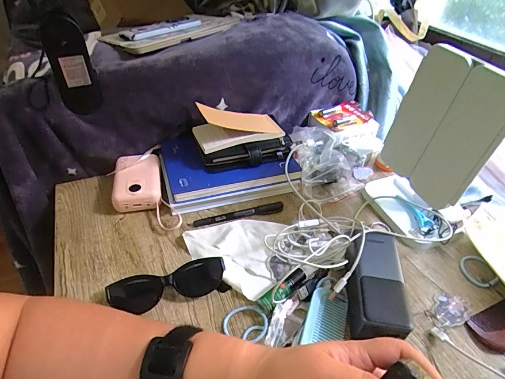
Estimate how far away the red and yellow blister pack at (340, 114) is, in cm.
66.8
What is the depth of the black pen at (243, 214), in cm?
50.0
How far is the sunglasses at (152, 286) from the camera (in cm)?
39.1
